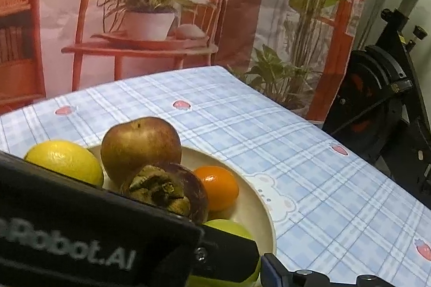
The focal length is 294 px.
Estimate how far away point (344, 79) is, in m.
1.09
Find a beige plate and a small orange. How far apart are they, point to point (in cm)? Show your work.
Beige plate: at (253, 204), depth ≈ 22.4 cm
Small orange: at (217, 186), depth ≈ 21.9 cm
Difference across the image ≈ 3.0 cm
Depth difference = 22.4 - 21.9 = 0.5 cm
Distance = √(difference across the image² + depth difference²) = √(3.0² + 0.5²) = 3.0 cm
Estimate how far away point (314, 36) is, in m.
0.87
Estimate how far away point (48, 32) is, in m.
0.64
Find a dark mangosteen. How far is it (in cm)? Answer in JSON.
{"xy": [169, 188], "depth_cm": 16.6}
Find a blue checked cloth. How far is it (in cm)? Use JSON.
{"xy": [356, 211], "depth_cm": 27.7}
